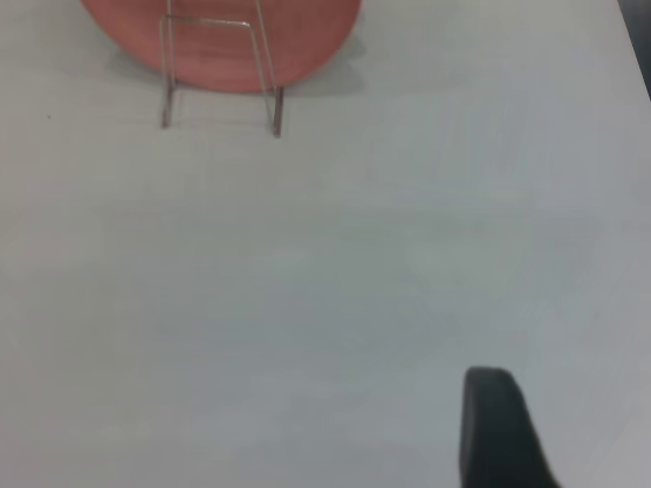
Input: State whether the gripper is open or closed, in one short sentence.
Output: Only one dark fingertip is visible at the bottom edge, so it isn't clear whether the gripper is open or closed.
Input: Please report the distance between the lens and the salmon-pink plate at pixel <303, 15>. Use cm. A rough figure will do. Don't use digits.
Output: fifty-five centimetres
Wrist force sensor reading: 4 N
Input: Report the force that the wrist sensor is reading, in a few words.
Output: 4 N
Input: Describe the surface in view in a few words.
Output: A plain, pale grey tabletop
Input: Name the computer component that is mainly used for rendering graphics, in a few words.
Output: The GPU (graphics processing unit)
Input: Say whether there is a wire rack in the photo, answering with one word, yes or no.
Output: Yes
